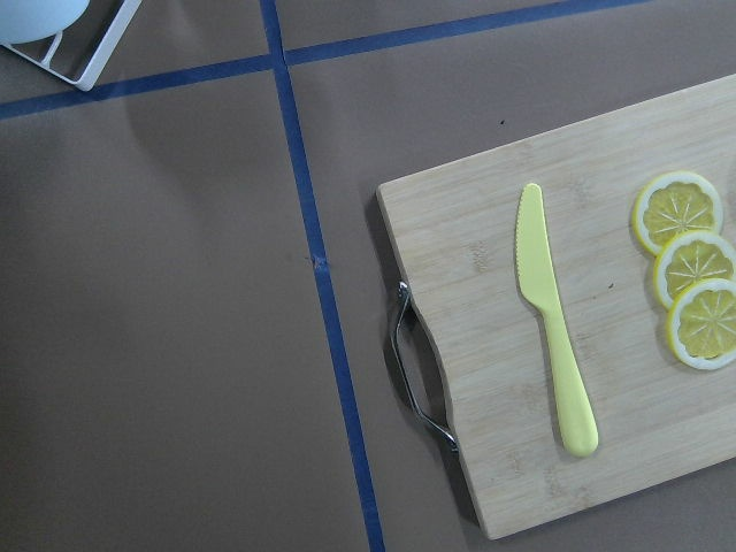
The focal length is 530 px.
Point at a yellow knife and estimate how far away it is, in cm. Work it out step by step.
Position in the image: (535, 270)
Edges: (520, 197), (581, 456)
Size in pixels = sqrt((581 - 520)^2 + (456 - 197)^2) = 266 px
Actual size ≈ 16.9 cm
Distance from the camera = focal length * actual size / size in pixels = 530 * 16.9 / 266 = 33.7 cm
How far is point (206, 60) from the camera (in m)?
0.35
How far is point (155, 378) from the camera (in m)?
0.34
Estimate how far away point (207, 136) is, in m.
0.35
